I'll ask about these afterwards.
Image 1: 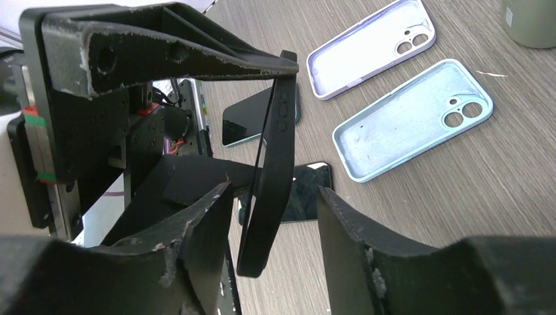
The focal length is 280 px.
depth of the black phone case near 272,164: 4.5 inches
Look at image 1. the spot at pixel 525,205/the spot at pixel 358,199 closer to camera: the spot at pixel 525,205
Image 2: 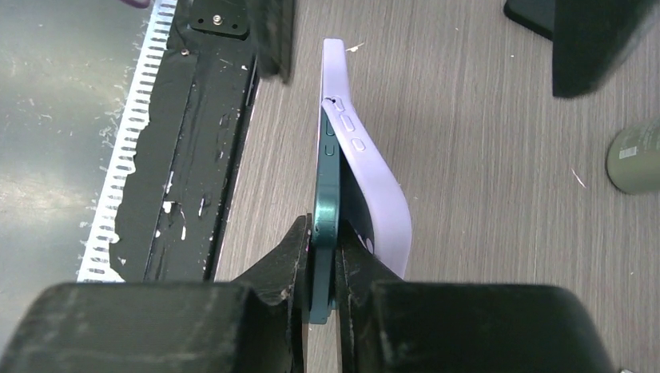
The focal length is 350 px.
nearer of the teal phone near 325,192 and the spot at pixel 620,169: the teal phone near 325,192
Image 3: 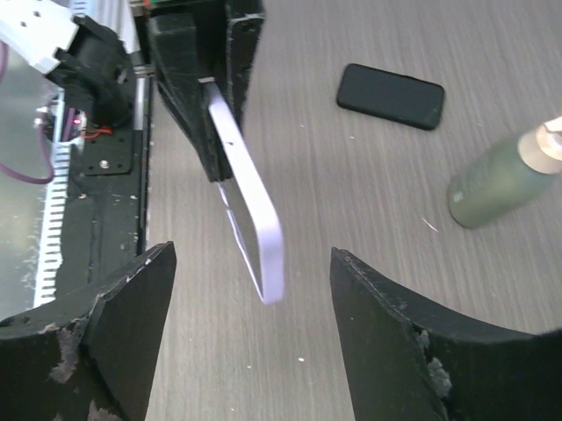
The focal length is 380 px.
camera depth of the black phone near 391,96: 22.0 inches
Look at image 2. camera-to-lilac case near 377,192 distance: 4.1 inches
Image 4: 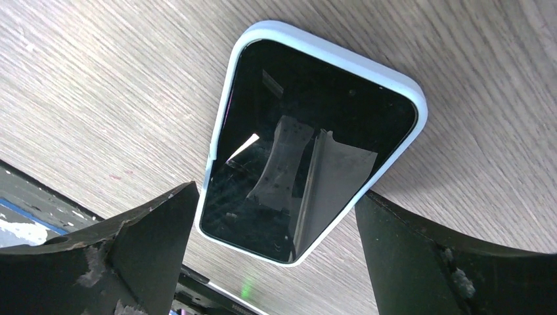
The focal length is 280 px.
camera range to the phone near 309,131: 4.7 inches
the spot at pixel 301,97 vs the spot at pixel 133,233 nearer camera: the spot at pixel 133,233
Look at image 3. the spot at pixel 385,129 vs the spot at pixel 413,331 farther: the spot at pixel 385,129
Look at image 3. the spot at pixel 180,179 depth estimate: 20.4 inches
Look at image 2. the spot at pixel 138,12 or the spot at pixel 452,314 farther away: the spot at pixel 138,12
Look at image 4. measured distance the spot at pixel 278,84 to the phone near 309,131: 1.0 inches
